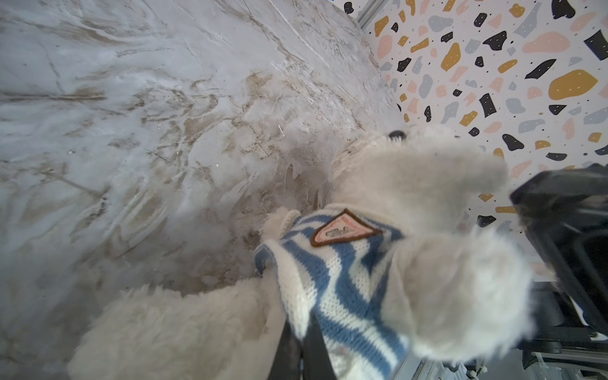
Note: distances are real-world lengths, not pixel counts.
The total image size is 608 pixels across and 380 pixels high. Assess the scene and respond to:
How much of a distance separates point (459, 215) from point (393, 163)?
7.0 cm

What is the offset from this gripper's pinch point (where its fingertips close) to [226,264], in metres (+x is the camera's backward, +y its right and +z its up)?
(-0.097, -0.065, -0.003)

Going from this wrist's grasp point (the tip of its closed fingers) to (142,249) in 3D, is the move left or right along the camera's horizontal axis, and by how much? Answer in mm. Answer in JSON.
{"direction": "left", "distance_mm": 117}

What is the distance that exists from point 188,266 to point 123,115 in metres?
0.132

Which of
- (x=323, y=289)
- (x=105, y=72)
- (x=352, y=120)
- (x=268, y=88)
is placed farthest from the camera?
(x=352, y=120)

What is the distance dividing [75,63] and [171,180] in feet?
0.369

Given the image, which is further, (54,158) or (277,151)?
(277,151)

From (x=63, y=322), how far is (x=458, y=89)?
0.830 metres

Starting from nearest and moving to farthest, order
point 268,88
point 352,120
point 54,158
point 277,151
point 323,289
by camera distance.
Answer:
point 323,289, point 54,158, point 277,151, point 268,88, point 352,120

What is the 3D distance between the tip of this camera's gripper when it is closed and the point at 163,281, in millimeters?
121

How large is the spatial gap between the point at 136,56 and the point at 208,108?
73 mm

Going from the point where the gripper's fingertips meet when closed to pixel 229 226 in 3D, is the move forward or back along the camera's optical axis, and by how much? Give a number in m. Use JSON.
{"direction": "forward", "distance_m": 0.110}

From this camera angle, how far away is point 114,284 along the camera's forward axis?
14.3cm

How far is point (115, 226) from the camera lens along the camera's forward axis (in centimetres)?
15.4

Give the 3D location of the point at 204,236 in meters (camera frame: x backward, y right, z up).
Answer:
(-0.188, -0.084, -0.030)

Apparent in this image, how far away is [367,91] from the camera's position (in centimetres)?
53.1

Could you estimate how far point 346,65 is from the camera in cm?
50.8

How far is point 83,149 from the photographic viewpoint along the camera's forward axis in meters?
0.158

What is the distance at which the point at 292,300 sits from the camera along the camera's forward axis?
0.257ft

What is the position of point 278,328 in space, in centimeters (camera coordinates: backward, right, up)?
(-8.6, -0.9, -4.9)

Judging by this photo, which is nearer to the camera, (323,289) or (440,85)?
(323,289)

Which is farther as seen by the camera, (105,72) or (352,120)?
(352,120)

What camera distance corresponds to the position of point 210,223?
0.638ft

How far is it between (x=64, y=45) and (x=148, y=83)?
0.057 m

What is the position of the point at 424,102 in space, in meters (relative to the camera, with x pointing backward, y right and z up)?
(-0.653, 0.381, 0.279)

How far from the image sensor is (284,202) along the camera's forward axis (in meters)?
0.253

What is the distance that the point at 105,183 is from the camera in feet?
0.521
